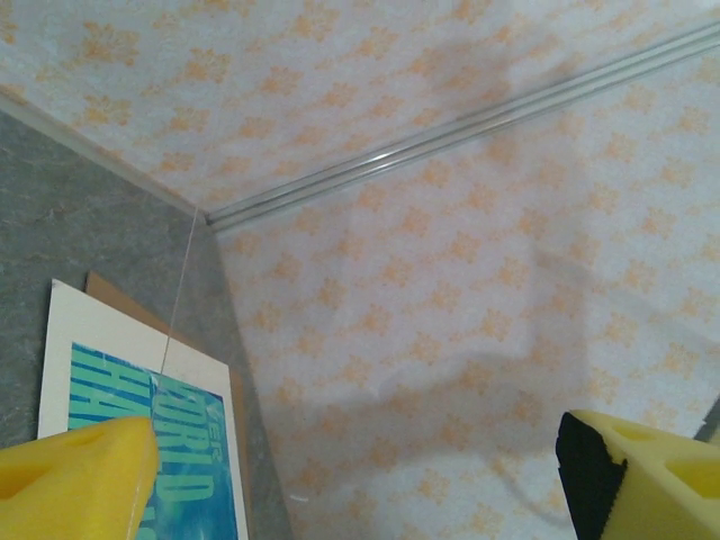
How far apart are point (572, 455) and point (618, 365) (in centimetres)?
71.4

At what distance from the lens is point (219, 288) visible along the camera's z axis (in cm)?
71.6

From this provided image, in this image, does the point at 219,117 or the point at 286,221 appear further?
the point at 286,221

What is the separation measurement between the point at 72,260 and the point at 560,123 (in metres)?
0.75

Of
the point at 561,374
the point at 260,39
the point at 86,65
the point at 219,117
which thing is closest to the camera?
the point at 86,65

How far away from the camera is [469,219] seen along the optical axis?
0.76 metres

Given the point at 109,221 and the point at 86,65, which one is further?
the point at 109,221

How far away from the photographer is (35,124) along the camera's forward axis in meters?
0.42

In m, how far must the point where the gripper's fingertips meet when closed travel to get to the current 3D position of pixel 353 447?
0.69

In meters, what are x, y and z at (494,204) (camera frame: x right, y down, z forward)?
(0.241, -0.115, 0.760)

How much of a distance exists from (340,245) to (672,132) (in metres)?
0.59

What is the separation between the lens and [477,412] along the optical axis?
2.342 feet

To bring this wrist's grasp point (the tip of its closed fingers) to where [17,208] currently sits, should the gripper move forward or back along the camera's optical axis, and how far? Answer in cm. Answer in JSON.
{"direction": "forward", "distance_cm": 26.8}

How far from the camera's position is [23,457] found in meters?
0.07

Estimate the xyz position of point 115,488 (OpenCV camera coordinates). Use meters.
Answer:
(-0.042, 0.038, 0.077)

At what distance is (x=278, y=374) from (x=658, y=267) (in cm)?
65.1

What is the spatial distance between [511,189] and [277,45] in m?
0.47

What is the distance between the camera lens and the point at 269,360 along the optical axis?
785 millimetres

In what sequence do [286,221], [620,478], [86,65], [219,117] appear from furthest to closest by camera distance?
[286,221], [219,117], [86,65], [620,478]

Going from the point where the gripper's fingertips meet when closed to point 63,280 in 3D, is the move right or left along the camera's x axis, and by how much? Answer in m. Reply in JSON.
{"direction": "left", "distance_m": 0.257}

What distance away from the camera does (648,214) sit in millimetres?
713

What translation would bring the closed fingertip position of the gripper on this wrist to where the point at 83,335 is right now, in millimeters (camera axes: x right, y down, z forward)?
(-236, 22, 288)

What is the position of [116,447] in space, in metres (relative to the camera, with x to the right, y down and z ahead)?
(-0.042, 0.031, 0.078)

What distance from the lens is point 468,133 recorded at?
776mm

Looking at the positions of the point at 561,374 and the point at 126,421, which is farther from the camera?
the point at 561,374

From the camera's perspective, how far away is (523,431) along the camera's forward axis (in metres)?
0.70

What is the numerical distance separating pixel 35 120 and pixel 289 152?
0.34 meters
